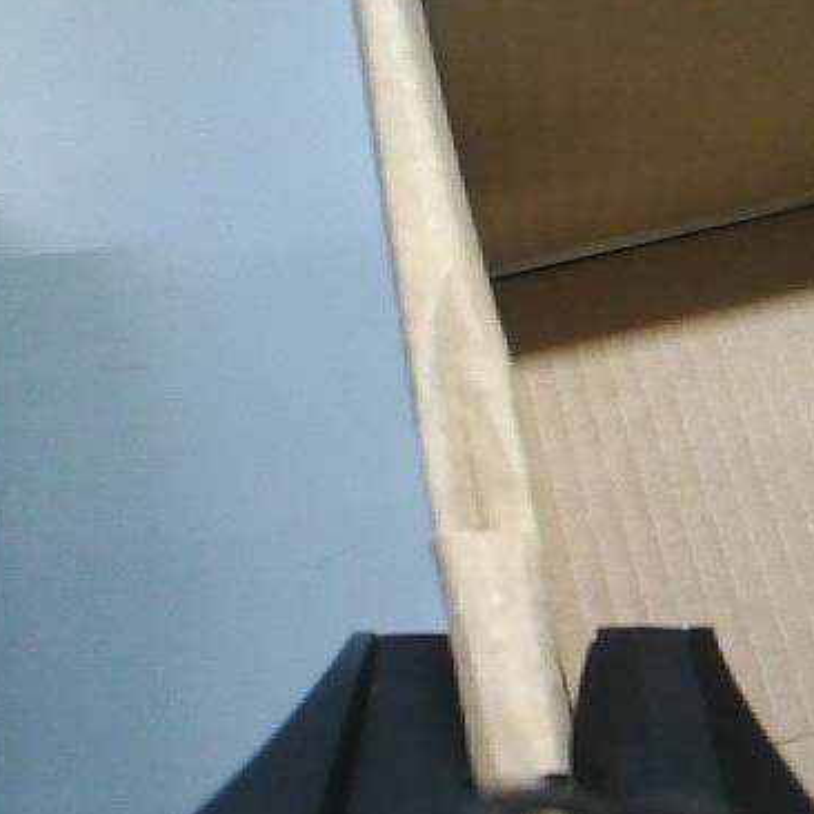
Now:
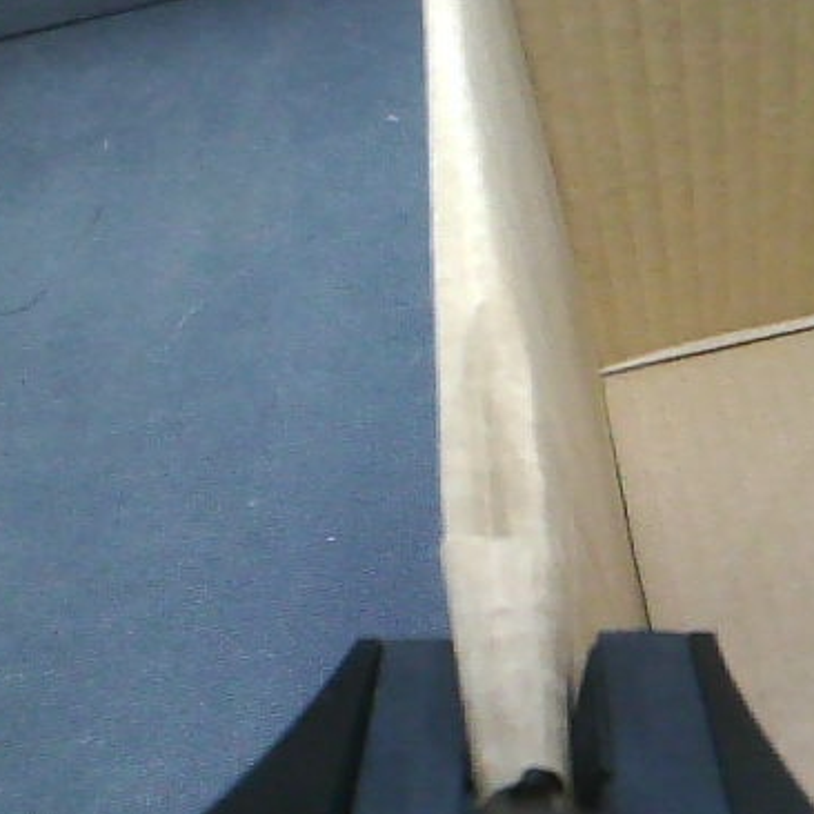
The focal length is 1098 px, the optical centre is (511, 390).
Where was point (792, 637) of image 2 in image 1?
[600, 530]
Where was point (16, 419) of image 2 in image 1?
out of view
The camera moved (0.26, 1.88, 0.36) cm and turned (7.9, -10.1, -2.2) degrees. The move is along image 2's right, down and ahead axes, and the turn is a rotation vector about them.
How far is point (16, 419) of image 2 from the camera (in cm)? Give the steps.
Same point in image 1: out of view, so can't triangulate
Estimated depth ≈ 61.6 cm
